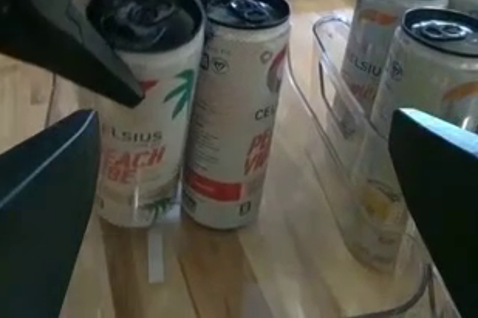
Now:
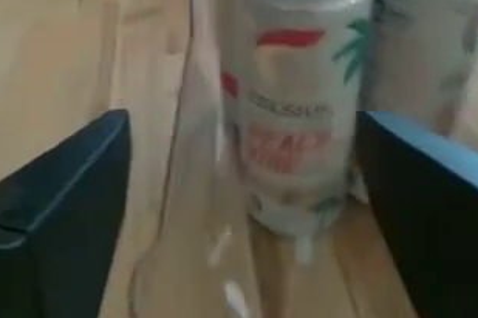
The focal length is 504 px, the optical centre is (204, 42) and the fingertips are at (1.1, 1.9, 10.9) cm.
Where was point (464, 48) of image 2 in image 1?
[268, 88]
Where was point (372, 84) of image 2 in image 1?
[198, 116]
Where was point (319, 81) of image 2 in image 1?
[153, 114]
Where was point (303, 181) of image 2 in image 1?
[137, 188]
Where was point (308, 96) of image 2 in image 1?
[143, 126]
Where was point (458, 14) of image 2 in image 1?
[262, 62]
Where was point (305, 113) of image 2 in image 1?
[140, 138]
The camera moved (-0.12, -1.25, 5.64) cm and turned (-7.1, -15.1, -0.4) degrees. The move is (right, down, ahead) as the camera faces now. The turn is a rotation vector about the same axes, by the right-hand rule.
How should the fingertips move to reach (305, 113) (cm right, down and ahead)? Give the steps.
Match in image 1: (140, 138)
Lens distortion: small
Without the rotation = (140, 138) rotated by (7.1, 15.1, 0.4) degrees = (273, 74)
Shift in y = 74 - 113 = -39 px
Pixels from centre = 74 - 42 = 32 px
Depth = (focal length * move down - pixels from centre * move ahead) / shift = (504 * (-1.25) - 32 * 5.64) / (-39) = (-630 - 180.48) / (-39) = -810.48 / (-39) = 20.8 cm
Right of the camera = (x - centre x) * depth / focal length = (305 - 204) * 20.8 / 504 = 4.2 cm
Down from the camera = (y - centre y) * depth / focal length = (113 - 42) * 20.8 / 504 = 2.9 cm
Offset = (right, down, depth) - fingertips = (4.2, 2.9, 20.8) - (1.1, 1.9, 10.9) = (3.1, 1.0, 9.9) cm
Would the fingertips close on that exact spot? no
